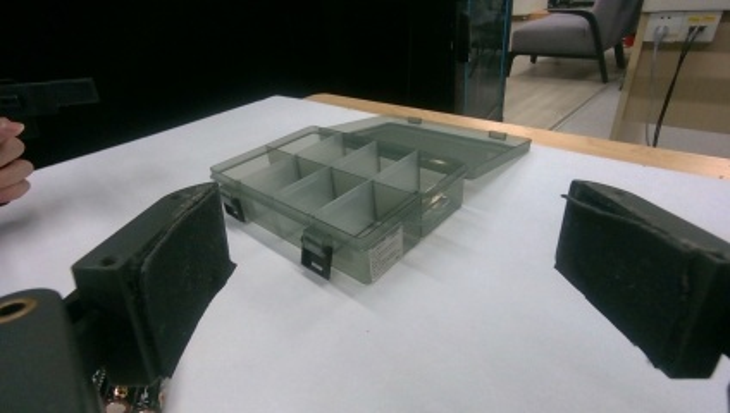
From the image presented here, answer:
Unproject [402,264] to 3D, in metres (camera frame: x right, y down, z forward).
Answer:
(0.027, 0.042, 0.270)

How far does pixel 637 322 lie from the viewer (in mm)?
74

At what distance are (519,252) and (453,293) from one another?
0.210 ft

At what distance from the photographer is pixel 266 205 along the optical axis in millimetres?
289

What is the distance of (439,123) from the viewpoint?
0.494 m

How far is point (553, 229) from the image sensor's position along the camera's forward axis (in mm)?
285

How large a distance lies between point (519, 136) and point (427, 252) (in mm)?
228

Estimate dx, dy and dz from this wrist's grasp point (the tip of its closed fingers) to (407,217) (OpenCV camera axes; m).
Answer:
(0.020, 0.001, 0.139)

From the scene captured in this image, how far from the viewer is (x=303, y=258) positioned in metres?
0.269

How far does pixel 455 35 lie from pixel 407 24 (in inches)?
6.93

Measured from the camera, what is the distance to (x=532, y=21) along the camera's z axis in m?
3.013

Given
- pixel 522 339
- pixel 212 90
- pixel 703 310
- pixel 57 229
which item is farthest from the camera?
pixel 212 90

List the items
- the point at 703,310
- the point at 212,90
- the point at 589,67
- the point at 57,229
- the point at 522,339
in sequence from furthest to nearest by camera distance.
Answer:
the point at 589,67
the point at 212,90
the point at 57,229
the point at 522,339
the point at 703,310

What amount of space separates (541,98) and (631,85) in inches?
57.92

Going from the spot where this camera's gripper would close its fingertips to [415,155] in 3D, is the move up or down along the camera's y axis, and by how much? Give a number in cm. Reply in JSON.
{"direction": "up", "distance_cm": 5.1}

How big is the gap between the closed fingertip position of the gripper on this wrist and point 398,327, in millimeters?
128

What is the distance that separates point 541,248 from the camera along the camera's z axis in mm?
268

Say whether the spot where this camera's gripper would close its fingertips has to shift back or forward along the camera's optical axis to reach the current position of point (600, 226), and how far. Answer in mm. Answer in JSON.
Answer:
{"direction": "back", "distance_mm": 31}

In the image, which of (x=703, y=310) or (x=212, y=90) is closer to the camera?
(x=703, y=310)

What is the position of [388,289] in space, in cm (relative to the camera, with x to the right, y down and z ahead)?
(1.6, 5.6, 24.9)

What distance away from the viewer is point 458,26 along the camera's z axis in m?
1.347

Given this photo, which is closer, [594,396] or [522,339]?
[594,396]

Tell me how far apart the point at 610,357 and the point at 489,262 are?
0.089 meters

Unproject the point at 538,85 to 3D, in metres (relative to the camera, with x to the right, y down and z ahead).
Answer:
(1.380, -0.963, 2.961)

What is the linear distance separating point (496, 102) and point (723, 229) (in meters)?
1.828

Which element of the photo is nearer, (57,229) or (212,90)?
(57,229)

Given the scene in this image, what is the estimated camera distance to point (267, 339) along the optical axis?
0.730ft
